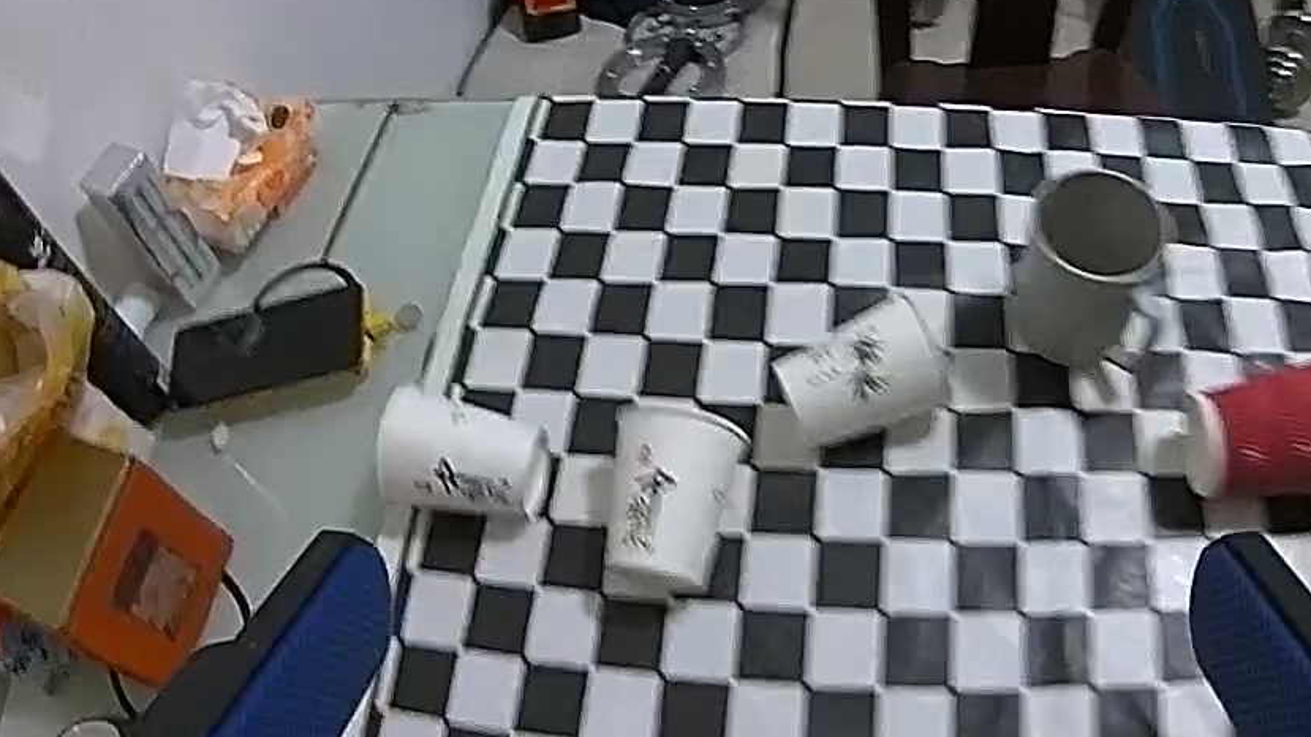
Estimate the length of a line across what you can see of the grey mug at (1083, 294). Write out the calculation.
Actual size ≈ 12.1 cm
Edge pixels: (1074, 366), (1100, 169)
Size in pixels = sqrt((1100 - 1074)^2 + (366 - 169)^2) = 199 px
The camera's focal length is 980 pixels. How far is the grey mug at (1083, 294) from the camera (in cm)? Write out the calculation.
Depth = focal length * actual size / size in pixels = 980 * 12.1 / 199 = 59.6 cm
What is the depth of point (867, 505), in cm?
54.2
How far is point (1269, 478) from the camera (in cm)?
49.0
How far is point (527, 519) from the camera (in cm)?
54.4
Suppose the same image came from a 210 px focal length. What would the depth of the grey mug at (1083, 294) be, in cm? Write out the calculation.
Depth = focal length * actual size / size in pixels = 210 * 12.1 / 199 = 12.8 cm
